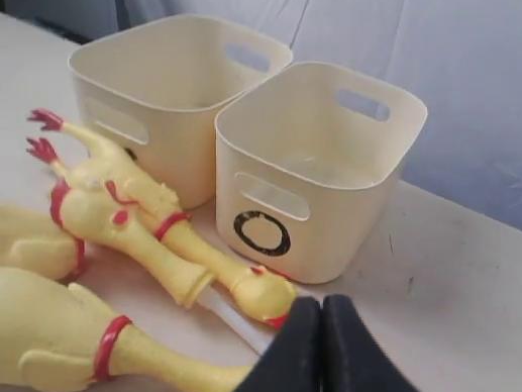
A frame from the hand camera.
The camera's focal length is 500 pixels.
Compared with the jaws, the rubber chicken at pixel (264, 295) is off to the left.
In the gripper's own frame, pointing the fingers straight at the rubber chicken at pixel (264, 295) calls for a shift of 0.049 m left and 0.174 m down.
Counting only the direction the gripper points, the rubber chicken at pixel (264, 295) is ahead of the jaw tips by 0.302 m.
